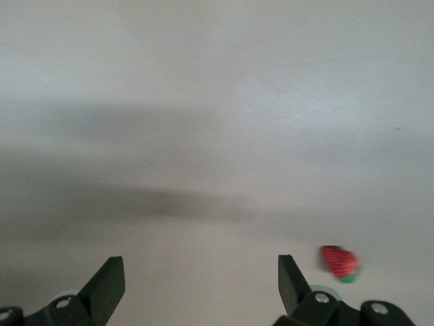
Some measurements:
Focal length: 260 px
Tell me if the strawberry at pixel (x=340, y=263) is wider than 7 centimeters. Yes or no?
No.
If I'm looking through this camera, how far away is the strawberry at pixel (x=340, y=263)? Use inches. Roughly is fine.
That's 10 inches.
